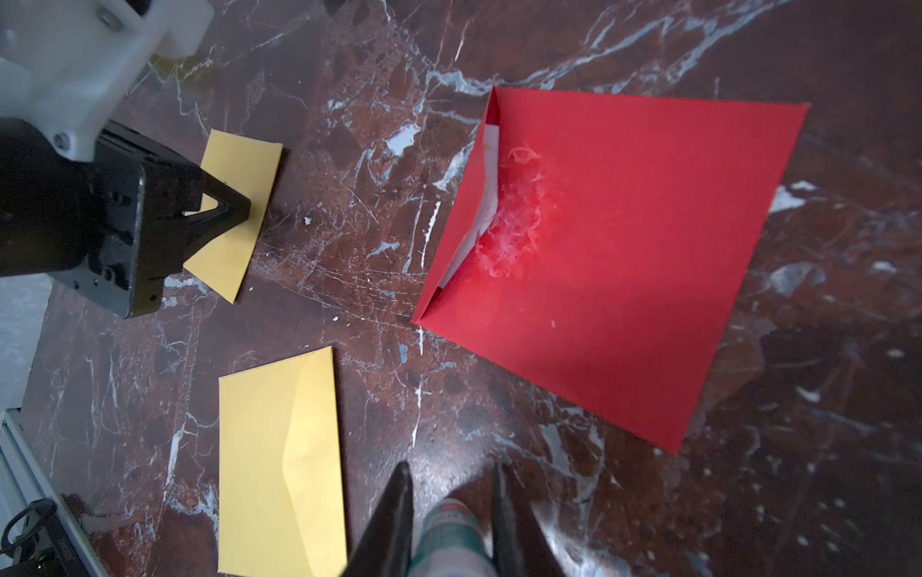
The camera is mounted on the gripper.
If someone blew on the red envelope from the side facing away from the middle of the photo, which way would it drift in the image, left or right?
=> Left
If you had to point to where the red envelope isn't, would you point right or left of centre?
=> Left
